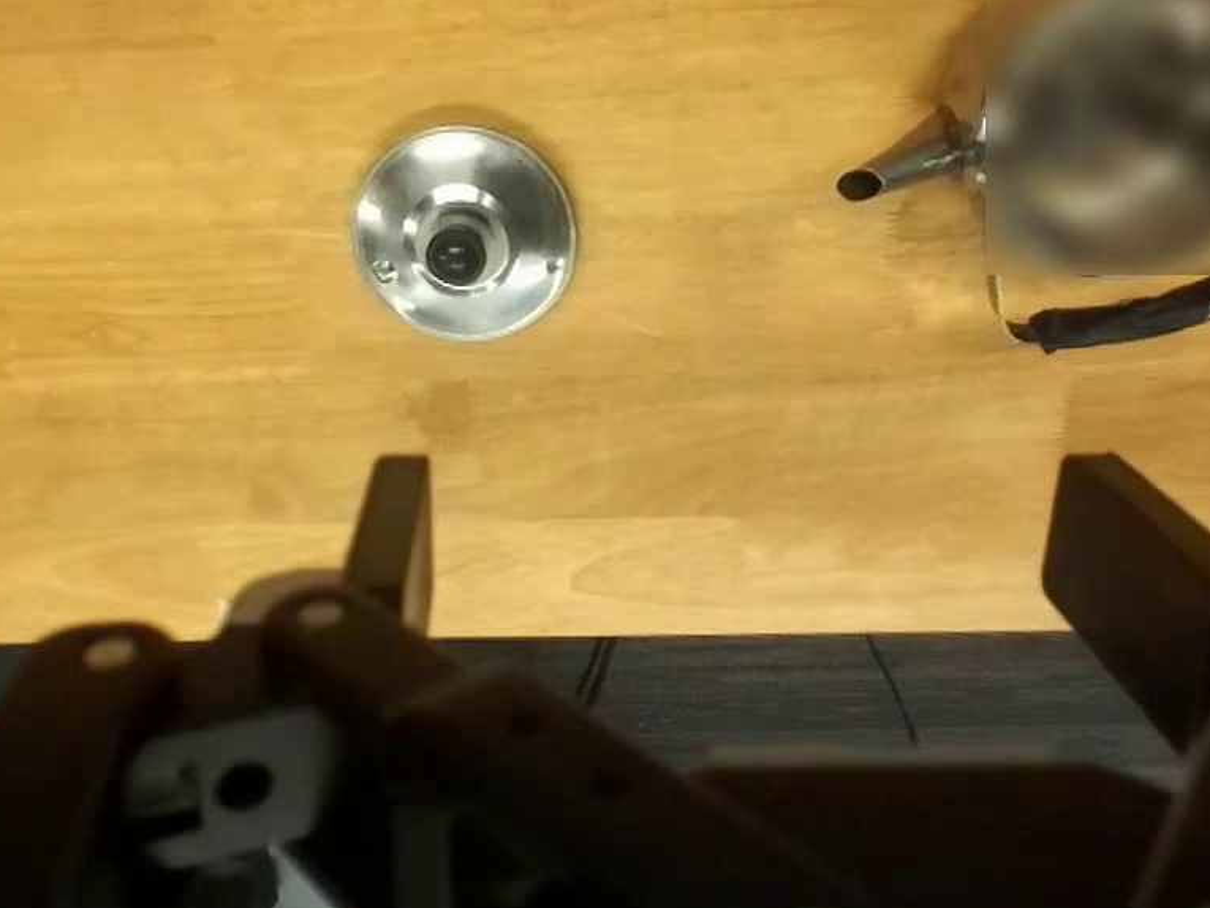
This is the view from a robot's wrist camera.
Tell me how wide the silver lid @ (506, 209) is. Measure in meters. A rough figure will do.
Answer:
approx. 0.10 m
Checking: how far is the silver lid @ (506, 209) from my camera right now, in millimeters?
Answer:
approx. 480 mm
